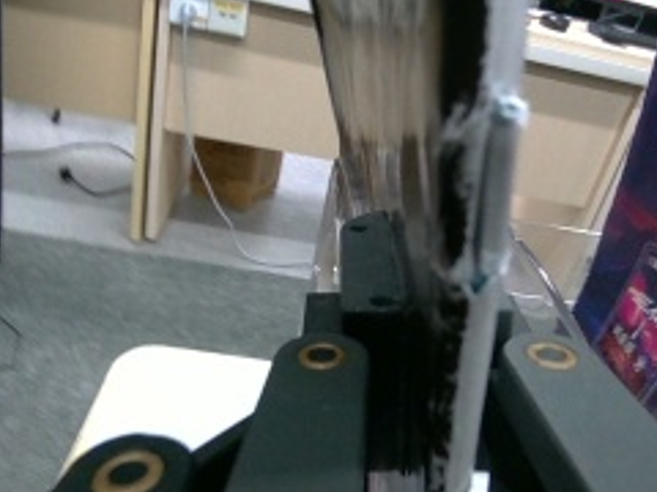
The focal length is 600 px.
nearer the camera? point x=201, y=318 or point x=72, y=435
Answer: point x=72, y=435
nearer the camera? point x=190, y=15 or point x=548, y=168
Answer: point x=190, y=15
nearer the camera? point x=573, y=102 or point x=160, y=233
Answer: point x=573, y=102
